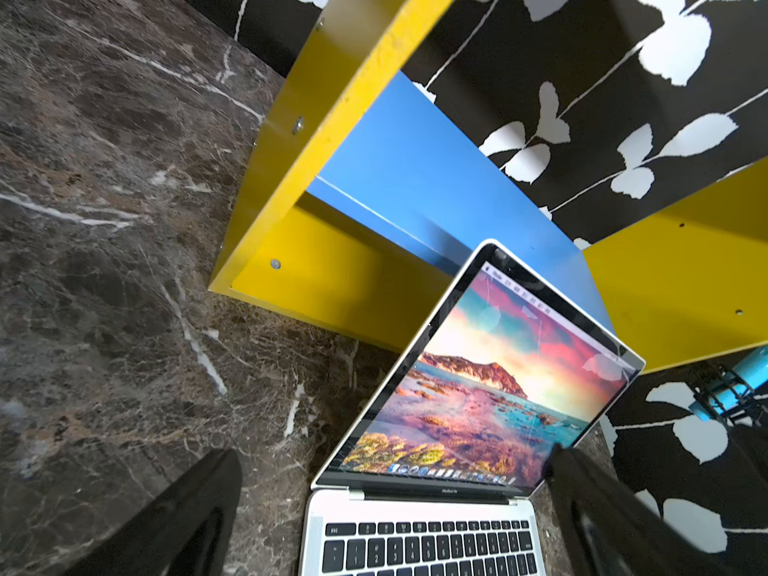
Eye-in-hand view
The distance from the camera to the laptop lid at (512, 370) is 25 cm.
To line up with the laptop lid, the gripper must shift right.
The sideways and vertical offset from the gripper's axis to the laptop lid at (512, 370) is 9 cm to the right and 9 cm down.
